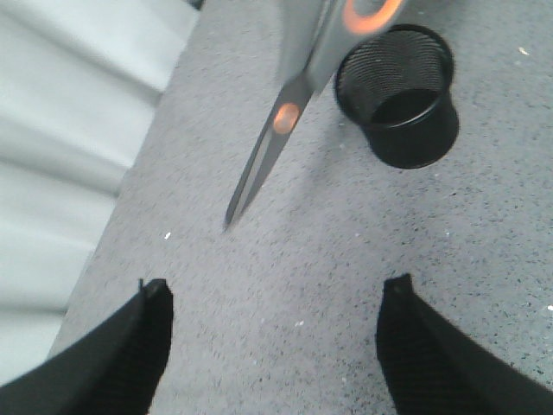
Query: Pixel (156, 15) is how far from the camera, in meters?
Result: 0.522 m
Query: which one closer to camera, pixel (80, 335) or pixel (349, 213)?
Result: pixel (349, 213)
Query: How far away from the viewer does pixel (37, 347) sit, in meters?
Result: 0.496 m
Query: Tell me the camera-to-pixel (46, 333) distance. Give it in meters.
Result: 0.503 m
